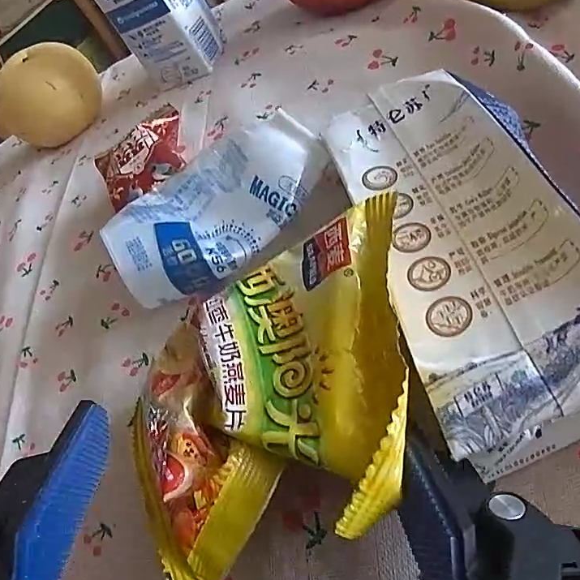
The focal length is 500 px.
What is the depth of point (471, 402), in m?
0.09
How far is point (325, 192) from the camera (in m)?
0.19
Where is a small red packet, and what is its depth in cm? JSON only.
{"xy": [139, 152], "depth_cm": 23.0}
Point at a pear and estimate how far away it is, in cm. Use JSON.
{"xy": [49, 95], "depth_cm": 31.4}
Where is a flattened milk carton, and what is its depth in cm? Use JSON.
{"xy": [496, 265], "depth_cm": 10.4}
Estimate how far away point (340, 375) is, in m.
0.10
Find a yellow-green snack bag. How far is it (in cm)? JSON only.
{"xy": [301, 346], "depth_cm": 11.8}
